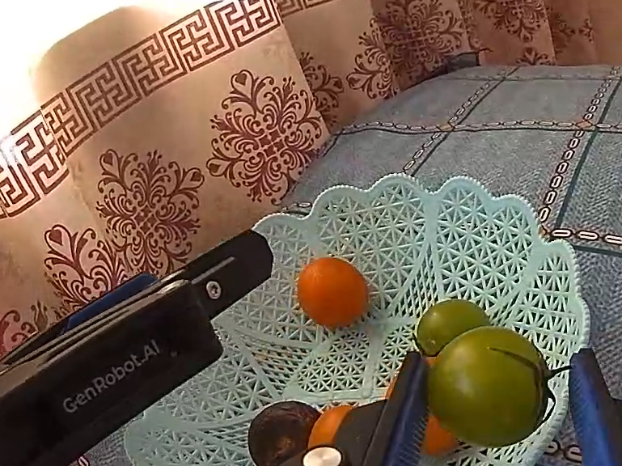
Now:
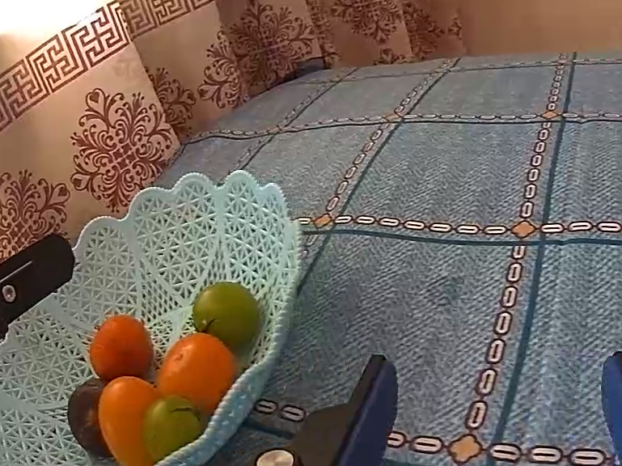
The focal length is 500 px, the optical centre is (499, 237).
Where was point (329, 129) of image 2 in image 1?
[515, 132]
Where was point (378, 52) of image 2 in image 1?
[521, 50]
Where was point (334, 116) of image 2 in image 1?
[515, 117]
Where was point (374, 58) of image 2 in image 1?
[517, 56]
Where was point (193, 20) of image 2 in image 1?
[345, 5]
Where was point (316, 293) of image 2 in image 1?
hidden
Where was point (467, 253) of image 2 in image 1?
out of view
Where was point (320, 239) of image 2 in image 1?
hidden
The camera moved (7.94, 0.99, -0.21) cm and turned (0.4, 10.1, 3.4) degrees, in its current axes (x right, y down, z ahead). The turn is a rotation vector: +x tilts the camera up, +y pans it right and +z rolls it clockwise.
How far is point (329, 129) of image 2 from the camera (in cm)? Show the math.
Match in image 1: (515, 132)
Lens distortion: too large to triangulate
Estimated depth ≈ 39.1 cm
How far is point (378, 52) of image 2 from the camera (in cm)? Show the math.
Match in image 1: (521, 50)
Lens distortion: too large to triangulate
Estimated depth ≈ 75.6 cm
